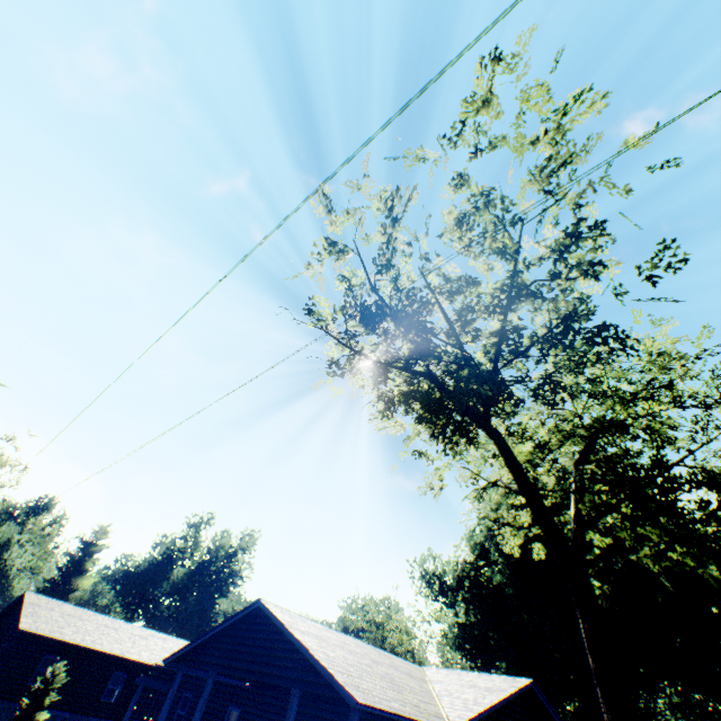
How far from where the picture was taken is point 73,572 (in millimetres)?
71500

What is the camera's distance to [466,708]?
1250 centimetres

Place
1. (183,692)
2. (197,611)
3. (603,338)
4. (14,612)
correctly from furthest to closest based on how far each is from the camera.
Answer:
(197,611)
(14,612)
(183,692)
(603,338)

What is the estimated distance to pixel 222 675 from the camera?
52.0ft

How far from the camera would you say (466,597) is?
101 feet

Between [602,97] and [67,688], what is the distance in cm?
4210

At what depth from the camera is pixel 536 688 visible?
15.4 meters

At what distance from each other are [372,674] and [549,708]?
9.70 m

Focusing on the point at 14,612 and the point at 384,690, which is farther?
the point at 14,612

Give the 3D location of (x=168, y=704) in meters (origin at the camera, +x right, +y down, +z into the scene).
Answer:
(-7.67, 13.75, 14.40)

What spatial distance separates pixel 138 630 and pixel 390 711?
3383 centimetres

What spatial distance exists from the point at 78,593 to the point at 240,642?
3429 inches

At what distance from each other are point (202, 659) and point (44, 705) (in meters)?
5.86

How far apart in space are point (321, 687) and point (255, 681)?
4389mm

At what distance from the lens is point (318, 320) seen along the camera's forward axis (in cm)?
1300

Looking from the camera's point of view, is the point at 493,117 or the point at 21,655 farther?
the point at 21,655

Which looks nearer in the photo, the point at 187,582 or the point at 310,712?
the point at 310,712

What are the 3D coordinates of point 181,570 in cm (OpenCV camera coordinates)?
(-3501, 4120, 7069)

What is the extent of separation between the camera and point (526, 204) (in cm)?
1002

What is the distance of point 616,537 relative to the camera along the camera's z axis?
28.1 m

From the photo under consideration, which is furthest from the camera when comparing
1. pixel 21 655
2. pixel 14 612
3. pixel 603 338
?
pixel 14 612

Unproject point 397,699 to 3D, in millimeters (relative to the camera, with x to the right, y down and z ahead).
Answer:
(1105, 10220, 10883)

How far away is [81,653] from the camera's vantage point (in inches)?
1030
